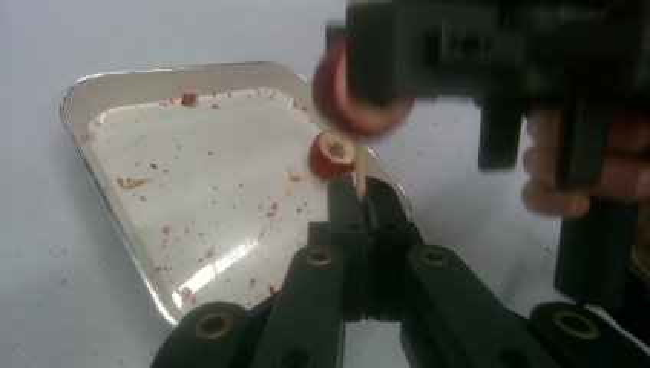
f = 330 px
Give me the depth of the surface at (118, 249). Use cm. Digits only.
14

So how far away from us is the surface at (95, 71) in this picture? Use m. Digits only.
0.19

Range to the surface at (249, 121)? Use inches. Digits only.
8

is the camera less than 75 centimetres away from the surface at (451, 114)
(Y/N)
Y

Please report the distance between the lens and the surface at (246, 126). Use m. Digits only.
0.21

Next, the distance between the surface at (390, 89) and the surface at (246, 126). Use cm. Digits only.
14

